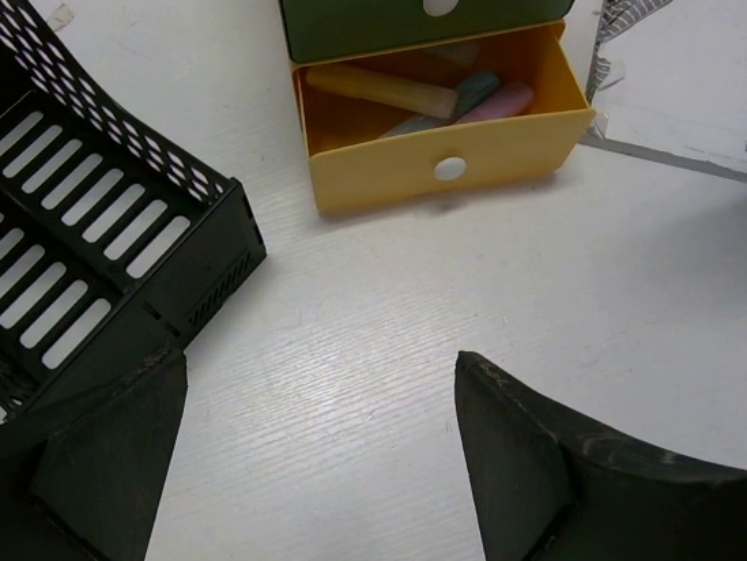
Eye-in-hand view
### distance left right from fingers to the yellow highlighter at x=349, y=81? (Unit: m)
The lateral move that lines the hand up with the yellow highlighter at x=349, y=81 is 0.012 m to the right.

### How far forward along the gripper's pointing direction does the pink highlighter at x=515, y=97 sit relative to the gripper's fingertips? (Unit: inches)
Counting only the direction the gripper points, the pink highlighter at x=515, y=97 is ahead of the jaw tips by 11.3 in.

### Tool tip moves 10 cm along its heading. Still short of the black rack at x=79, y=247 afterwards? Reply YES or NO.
YES

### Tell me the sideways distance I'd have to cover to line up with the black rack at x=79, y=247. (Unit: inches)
Taken left-right from the claw, the black rack at x=79, y=247 is located 7.3 in to the left.

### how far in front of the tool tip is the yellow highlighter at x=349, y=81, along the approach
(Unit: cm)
Depth-wise, along the approach, the yellow highlighter at x=349, y=81 lies in front of the fingers by 30.4 cm.

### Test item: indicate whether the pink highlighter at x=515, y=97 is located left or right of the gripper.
To reach the pink highlighter at x=515, y=97, the hand has to go right.

